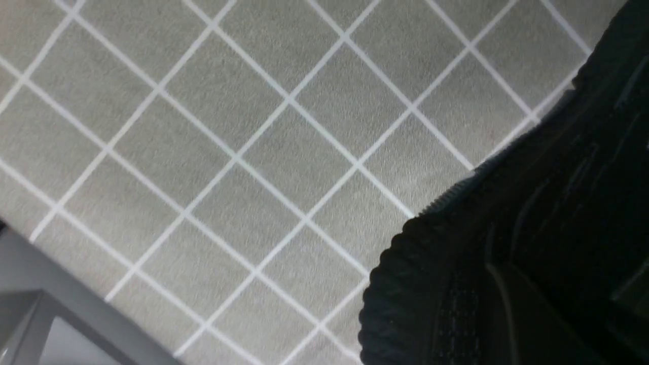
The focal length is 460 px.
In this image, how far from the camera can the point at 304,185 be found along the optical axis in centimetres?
23.8

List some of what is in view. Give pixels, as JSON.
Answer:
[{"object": "cloth", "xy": [541, 223]}]

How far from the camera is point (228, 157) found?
234 mm

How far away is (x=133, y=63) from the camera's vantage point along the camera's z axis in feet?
0.730

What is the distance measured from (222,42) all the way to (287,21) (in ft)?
0.108

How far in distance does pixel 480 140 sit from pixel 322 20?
10.0cm

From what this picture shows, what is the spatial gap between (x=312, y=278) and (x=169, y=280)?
0.075 m

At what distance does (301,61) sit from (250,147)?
50mm

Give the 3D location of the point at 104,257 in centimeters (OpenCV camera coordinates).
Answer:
(-11.9, 3.5, 23.9)

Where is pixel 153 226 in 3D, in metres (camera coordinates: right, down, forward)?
(-0.093, 0.019, 0.238)

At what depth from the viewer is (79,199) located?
0.233 meters

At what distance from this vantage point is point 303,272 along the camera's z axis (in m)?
0.247

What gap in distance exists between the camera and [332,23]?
224mm

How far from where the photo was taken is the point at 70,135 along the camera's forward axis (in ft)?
0.746

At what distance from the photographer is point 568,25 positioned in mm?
231
